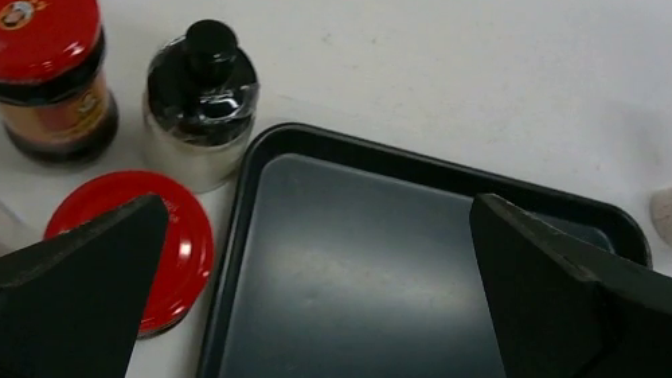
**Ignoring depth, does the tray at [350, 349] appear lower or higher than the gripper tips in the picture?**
In the picture, the tray at [350, 349] appears lower than the gripper tips.

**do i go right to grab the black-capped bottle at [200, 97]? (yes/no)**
No.

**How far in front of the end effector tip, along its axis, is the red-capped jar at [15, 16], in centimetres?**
Close to 10.5cm.

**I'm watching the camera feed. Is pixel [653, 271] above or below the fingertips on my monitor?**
In the photo, pixel [653, 271] is below the fingertips.

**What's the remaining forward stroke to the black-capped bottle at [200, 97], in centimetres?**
10.3cm along the approach axis.

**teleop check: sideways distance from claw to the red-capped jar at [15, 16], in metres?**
Best guess: 0.133m to the left.

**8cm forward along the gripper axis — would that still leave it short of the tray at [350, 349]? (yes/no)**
No.

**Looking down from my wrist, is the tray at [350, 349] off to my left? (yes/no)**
No.

